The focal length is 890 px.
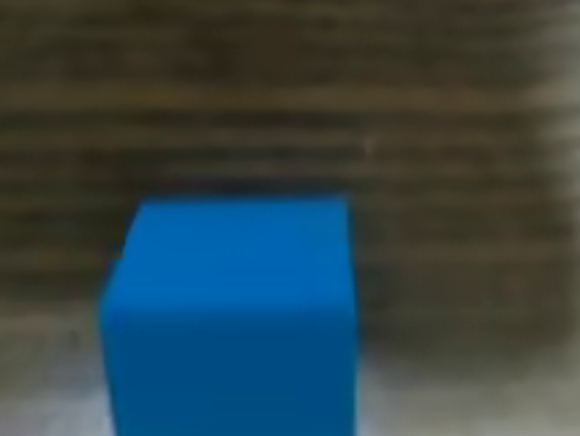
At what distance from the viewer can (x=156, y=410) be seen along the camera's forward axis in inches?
3.62

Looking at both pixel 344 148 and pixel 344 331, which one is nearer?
pixel 344 331

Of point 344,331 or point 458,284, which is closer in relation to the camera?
point 344,331

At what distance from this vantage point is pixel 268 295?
0.293ft

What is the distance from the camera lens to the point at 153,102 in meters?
0.11

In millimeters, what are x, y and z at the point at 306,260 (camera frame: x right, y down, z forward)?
(2, 5, 96)

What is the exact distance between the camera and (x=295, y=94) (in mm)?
106

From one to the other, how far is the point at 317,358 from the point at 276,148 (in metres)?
0.03

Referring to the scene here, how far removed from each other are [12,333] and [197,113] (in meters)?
0.04

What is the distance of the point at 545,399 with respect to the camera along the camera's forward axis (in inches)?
4.85

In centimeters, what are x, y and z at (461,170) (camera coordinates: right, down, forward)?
(2.1, -0.6, 11.0)

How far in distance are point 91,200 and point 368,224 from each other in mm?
35

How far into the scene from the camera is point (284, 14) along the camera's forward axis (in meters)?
0.10

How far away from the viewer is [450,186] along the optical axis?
0.11 metres

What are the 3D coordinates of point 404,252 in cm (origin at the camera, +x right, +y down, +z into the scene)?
(1.5, 0.4, 11.4)

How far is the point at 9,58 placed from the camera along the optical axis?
0.341 ft

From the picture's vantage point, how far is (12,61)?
10.4 cm

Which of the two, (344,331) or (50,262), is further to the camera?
(50,262)

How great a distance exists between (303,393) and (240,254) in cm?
1.7
